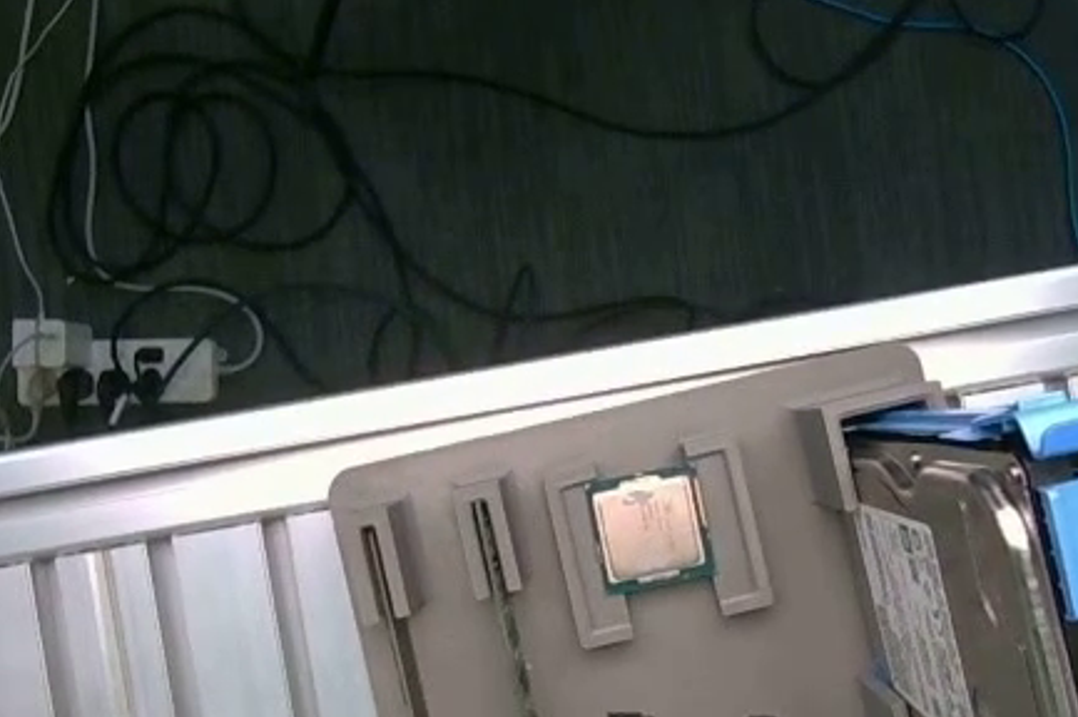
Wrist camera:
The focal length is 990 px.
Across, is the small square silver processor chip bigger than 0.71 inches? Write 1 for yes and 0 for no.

1

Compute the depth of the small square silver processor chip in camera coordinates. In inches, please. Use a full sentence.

The depth at the small square silver processor chip is 12.6 inches.

